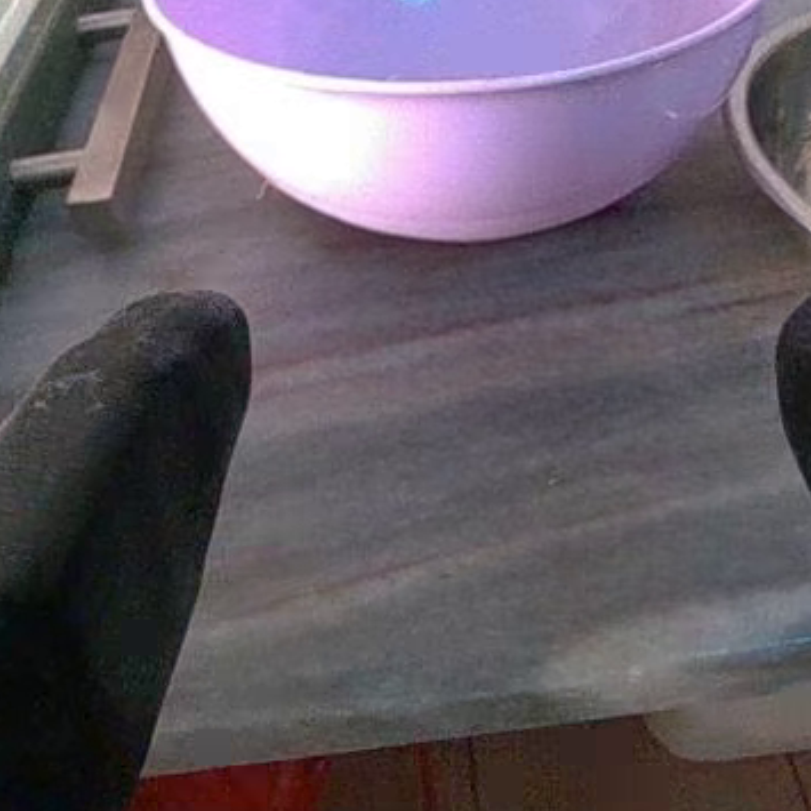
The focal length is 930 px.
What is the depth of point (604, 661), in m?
0.142
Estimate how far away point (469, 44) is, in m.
0.249
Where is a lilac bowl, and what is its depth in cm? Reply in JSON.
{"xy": [458, 44], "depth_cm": 25.0}
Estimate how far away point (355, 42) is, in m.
0.246
